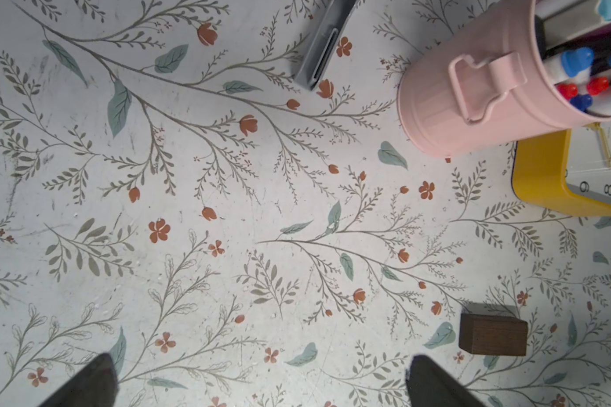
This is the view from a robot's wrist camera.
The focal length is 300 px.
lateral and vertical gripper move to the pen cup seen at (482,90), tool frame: 13.9 cm right / 6.3 cm up.
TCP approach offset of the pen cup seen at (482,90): 13.5 cm.
